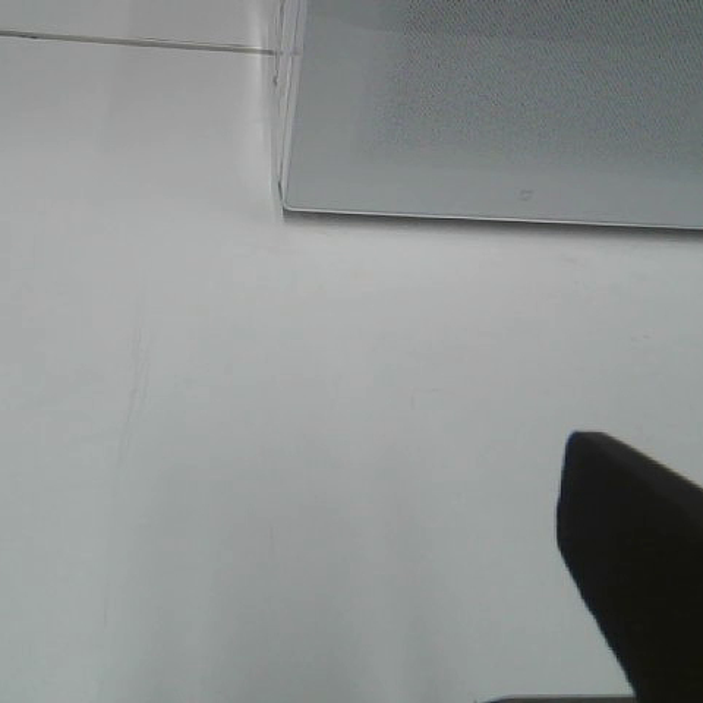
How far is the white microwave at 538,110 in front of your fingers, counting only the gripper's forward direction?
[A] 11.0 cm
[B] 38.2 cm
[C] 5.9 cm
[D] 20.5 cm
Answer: B
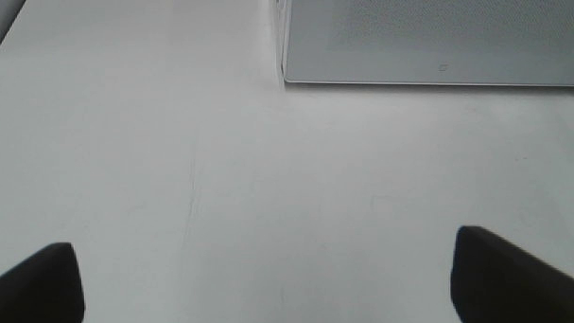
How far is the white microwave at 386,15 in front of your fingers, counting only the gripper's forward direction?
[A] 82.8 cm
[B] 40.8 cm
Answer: B
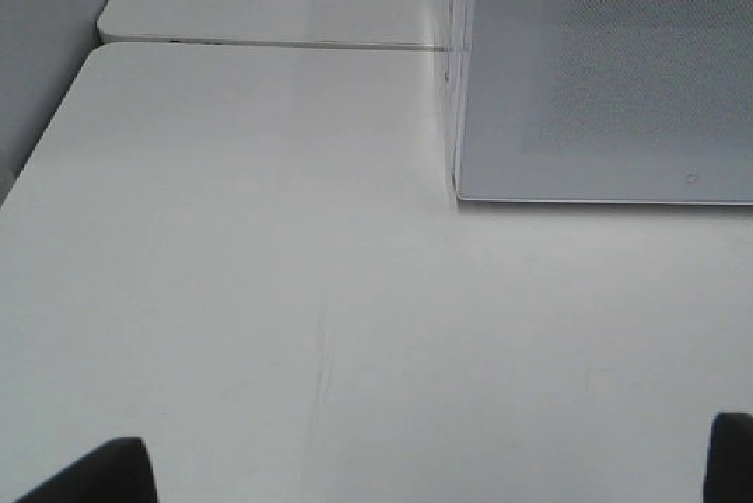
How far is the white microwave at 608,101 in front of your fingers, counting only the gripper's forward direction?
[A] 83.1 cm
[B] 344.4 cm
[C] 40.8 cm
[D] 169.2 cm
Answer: C
